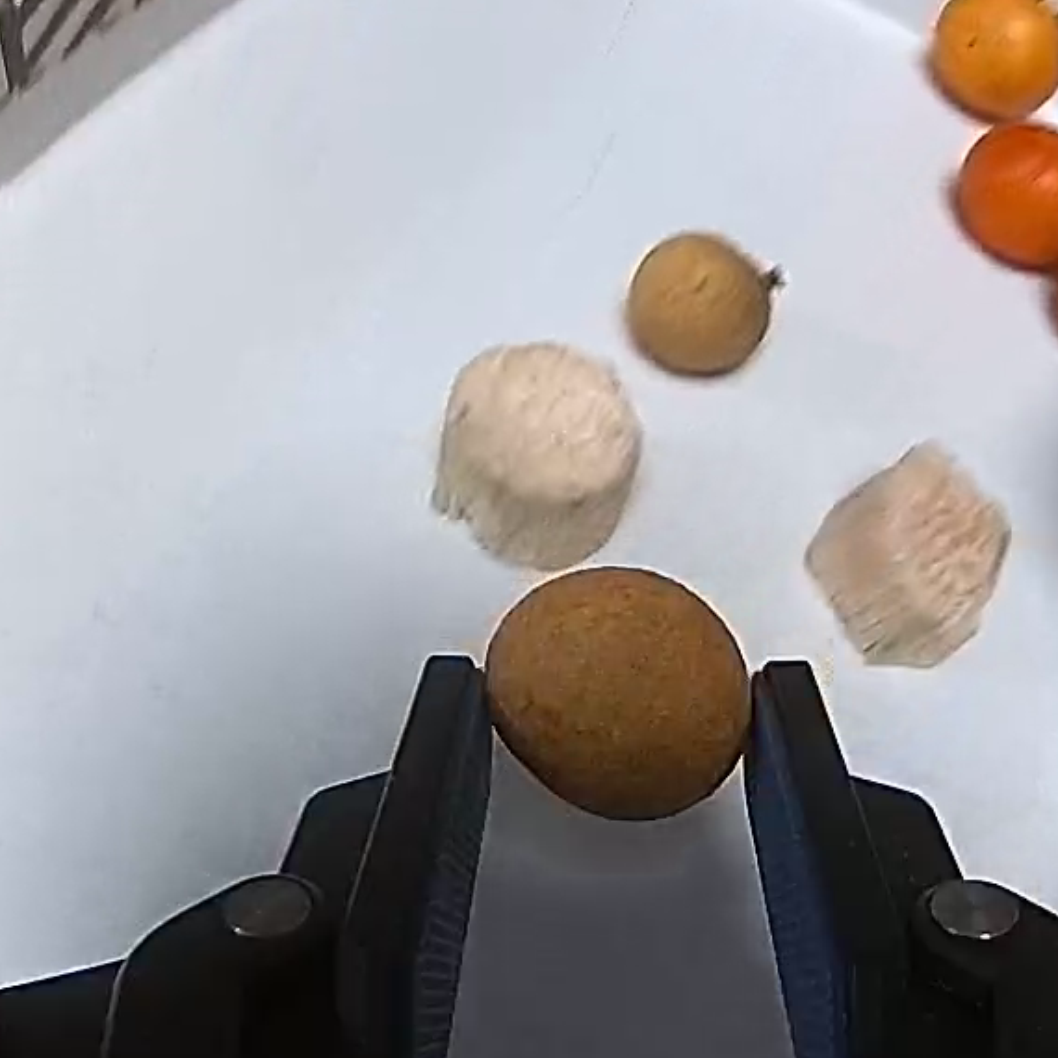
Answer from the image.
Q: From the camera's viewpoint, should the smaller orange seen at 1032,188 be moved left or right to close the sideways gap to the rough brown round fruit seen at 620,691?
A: left
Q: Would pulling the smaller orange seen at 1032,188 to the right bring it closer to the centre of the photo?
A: no
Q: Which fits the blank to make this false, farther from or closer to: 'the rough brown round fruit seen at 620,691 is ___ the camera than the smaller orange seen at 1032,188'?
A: farther from
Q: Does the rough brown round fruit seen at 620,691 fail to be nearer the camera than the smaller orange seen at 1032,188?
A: no
